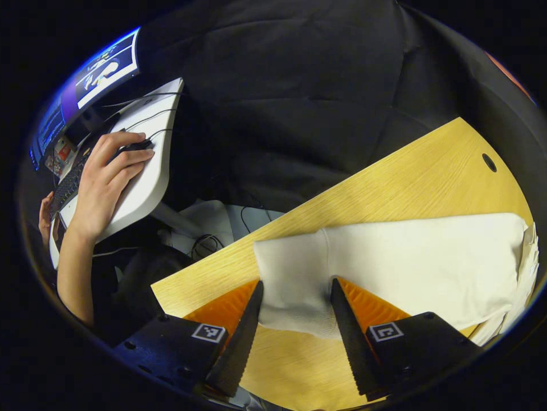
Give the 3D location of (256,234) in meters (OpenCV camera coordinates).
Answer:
(-0.015, 0.028, 0.153)

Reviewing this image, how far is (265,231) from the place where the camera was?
153mm

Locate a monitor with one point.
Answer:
[91, 80]

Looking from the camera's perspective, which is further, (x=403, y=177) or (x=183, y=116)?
(x=183, y=116)

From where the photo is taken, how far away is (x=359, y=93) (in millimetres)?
453

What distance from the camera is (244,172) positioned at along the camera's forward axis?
895 millimetres

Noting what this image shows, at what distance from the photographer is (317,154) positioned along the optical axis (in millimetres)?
737

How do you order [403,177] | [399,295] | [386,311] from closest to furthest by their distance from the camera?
[386,311] → [399,295] → [403,177]

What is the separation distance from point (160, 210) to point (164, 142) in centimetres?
49.7

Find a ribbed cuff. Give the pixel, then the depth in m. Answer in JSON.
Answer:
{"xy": [290, 285], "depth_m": 0.131}

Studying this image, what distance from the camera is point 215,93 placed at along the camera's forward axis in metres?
0.486

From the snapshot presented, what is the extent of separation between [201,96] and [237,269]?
0.642m

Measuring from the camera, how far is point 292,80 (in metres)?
0.441

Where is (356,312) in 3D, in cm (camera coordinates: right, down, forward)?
(4.6, 7.1, 8.0)

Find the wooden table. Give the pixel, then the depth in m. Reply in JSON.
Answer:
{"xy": [394, 182], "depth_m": 0.162}

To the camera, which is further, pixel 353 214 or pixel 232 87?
pixel 232 87

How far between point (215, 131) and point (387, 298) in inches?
30.22

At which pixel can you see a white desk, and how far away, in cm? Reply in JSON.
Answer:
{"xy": [148, 171], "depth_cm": 20.6}

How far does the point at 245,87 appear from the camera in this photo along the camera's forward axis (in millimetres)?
469

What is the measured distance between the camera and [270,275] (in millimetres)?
136
